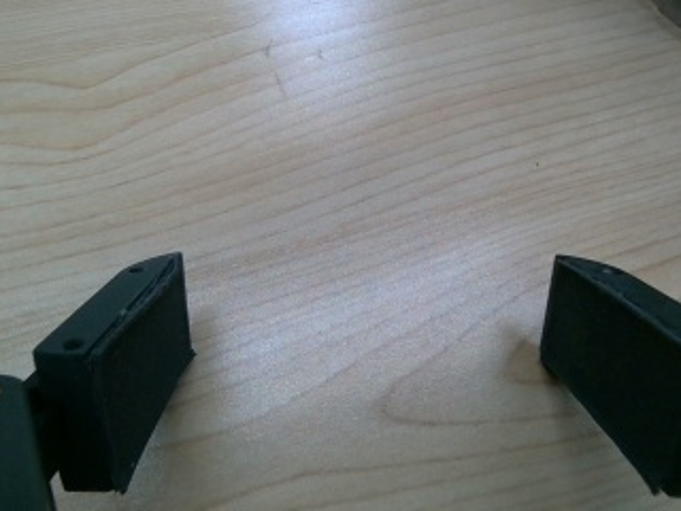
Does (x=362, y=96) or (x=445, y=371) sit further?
(x=362, y=96)

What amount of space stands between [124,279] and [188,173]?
0.054 meters

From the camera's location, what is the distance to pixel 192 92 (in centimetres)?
13.9

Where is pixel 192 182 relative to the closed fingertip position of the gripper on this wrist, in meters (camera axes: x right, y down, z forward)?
(-0.046, -0.027, 0.010)

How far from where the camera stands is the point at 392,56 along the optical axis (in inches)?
5.87

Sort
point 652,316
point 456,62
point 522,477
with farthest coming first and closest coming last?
point 456,62 → point 522,477 → point 652,316

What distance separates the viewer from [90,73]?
5.59 inches

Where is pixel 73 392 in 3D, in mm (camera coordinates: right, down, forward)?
(-35, 18, 59)

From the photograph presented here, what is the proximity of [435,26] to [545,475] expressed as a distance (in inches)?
5.41

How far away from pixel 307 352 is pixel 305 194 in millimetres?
43

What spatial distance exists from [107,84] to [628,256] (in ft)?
0.510

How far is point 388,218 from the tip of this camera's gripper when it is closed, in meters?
0.020

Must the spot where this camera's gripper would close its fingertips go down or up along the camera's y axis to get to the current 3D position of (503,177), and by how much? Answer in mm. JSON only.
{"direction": "up", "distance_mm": 29}

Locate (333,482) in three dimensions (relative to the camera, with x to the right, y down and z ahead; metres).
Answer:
(-0.002, 0.045, 0.091)

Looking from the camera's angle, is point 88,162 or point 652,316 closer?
point 652,316

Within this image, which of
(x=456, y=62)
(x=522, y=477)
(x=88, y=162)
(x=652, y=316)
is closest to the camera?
(x=652, y=316)

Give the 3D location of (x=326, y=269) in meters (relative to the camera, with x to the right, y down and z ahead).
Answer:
(-0.004, 0.003, 0.113)

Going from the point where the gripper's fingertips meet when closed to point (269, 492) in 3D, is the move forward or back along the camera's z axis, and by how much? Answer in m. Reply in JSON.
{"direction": "back", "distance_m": 0.024}

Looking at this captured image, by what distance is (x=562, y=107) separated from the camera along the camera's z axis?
0.462 feet

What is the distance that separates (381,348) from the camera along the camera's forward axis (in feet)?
0.343

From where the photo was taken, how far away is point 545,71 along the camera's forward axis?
0.148m

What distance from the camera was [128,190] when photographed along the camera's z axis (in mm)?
122

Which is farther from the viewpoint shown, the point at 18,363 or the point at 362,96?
the point at 362,96

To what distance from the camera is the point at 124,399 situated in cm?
6.6

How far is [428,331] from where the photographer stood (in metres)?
0.107

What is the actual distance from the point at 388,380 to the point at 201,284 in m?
0.049
